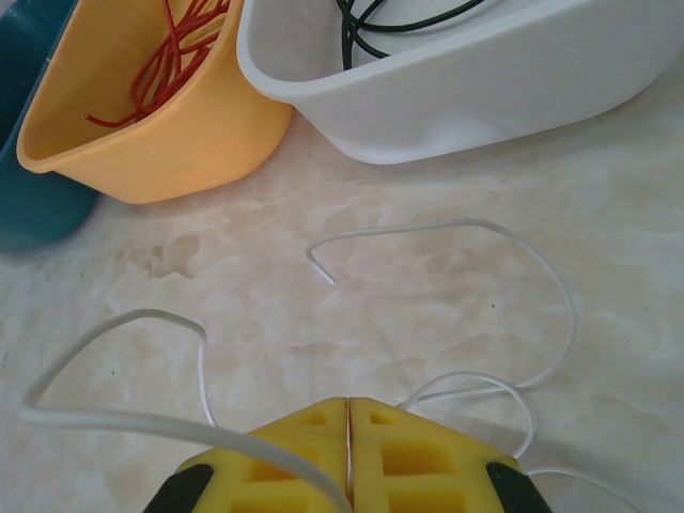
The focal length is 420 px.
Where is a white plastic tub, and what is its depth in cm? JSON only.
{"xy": [518, 68], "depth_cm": 11.9}
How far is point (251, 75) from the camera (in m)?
0.151
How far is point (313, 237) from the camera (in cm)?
19.5
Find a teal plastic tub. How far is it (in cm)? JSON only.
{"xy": [44, 207], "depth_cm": 27.0}
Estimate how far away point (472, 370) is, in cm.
14.1
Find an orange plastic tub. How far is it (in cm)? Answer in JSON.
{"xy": [217, 128], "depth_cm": 19.0}
